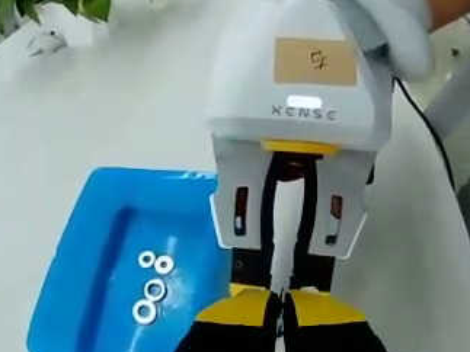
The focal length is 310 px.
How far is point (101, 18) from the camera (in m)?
0.464
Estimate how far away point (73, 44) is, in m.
0.549
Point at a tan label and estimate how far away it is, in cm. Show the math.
Location: (325, 63)
Opposite edges: (276, 60), (356, 64)
Size in pixels = √((356 - 276)² + (64 - 60)²) = 80 px
True size ≈ 2.5 cm
Depth = focal length · true size / size in pixels = 310 · 2.5 / 80 = 9.7 cm
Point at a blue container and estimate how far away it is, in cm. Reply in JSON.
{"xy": [131, 210], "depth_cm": 25.7}
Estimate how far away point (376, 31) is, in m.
0.095
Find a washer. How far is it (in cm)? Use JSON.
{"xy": [144, 310], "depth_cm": 19.5}
